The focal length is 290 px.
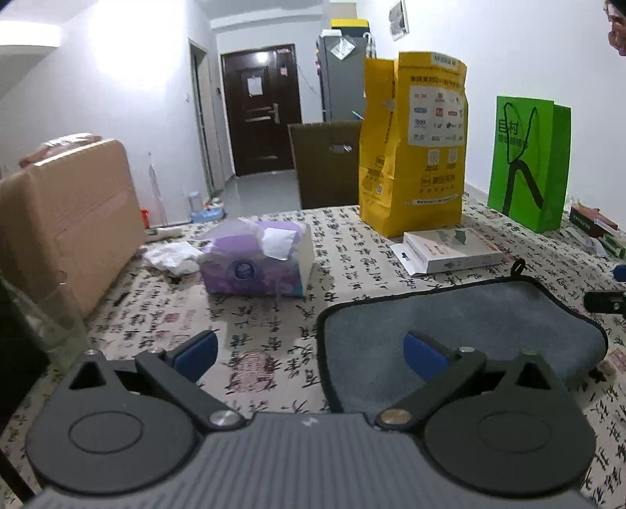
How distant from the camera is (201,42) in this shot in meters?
2.848

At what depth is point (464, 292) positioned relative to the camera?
31.4 cm

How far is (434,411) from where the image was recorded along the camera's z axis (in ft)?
0.199

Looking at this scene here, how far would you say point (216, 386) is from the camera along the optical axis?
0.242 m

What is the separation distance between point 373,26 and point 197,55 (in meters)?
2.264

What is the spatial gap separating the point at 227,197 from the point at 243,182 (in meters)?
0.675

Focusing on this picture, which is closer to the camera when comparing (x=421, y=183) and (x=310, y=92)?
(x=421, y=183)

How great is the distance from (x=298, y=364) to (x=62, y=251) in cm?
32.1

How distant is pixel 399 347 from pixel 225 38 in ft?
16.349

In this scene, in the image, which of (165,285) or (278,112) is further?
(278,112)

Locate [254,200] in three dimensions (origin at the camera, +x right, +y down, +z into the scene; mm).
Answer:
(-656, -707, 3293)

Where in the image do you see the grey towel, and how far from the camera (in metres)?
(462, 325), 0.264 metres

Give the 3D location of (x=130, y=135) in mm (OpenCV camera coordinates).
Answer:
(-1678, -1167, 2155)

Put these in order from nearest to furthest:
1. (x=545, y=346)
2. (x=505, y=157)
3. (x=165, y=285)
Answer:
(x=545, y=346) → (x=165, y=285) → (x=505, y=157)

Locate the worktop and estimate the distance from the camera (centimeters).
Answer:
[352, 251], 45.3 centimeters

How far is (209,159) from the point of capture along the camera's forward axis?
3532mm

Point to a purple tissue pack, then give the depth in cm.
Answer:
[258,262], 33.4 cm

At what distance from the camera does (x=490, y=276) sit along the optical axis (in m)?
0.353

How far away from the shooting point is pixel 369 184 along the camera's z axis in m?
0.501

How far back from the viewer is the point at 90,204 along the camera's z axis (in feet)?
1.119
